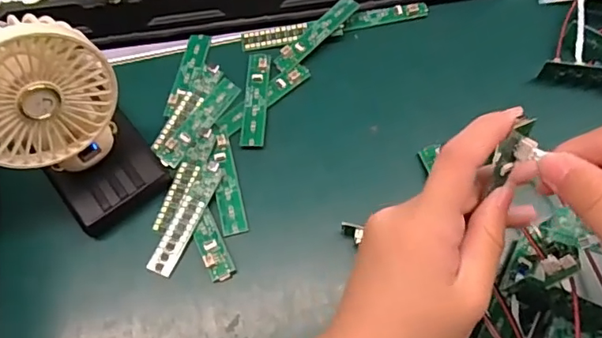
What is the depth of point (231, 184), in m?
0.377
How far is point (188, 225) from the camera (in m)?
0.364
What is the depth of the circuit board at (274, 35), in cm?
43.5
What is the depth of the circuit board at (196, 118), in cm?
40.2
